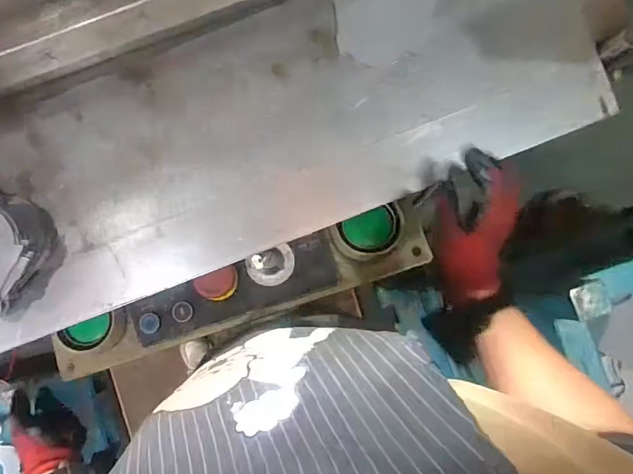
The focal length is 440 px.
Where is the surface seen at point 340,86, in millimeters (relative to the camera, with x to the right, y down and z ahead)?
(23, -184, 593)

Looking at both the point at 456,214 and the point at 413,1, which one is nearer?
the point at 456,214

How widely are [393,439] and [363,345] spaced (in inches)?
3.36

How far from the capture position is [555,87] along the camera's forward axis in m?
0.602

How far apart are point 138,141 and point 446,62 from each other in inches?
15.29

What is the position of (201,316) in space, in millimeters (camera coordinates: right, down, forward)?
(-168, 115, 615)

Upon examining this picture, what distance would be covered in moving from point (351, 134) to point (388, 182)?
0.253ft

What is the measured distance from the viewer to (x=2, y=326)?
519 millimetres

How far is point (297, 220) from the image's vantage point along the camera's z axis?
22.84 inches

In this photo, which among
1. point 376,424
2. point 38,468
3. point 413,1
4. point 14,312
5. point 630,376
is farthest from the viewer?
point 630,376

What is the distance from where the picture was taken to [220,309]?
0.627 m

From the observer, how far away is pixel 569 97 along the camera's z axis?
607mm

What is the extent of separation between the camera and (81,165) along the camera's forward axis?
0.547 meters

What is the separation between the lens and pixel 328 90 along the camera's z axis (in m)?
0.591

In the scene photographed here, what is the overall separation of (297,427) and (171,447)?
0.087 metres

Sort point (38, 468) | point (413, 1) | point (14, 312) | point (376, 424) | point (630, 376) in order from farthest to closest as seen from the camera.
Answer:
point (630, 376)
point (413, 1)
point (14, 312)
point (38, 468)
point (376, 424)

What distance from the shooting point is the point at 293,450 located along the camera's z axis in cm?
24.5

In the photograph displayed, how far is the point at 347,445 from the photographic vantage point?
9.32 inches

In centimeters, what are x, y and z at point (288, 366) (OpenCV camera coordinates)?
(-2.1, 9.3, 30.9)

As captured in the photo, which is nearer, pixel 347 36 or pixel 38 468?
pixel 38 468

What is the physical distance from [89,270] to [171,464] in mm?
353

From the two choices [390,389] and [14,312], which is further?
[14,312]

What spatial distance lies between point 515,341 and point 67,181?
1.807ft
